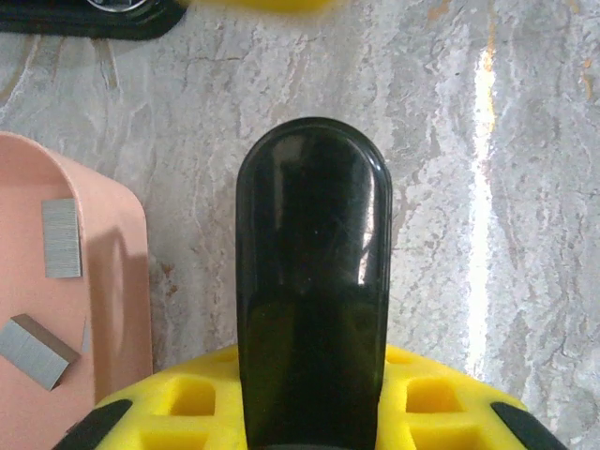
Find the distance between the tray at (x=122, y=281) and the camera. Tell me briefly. The depth is 10.4 cm.
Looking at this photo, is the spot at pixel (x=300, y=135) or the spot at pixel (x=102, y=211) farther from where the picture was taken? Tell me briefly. The spot at pixel (x=102, y=211) is deeper.
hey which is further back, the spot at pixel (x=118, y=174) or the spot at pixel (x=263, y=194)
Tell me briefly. It would be the spot at pixel (x=118, y=174).
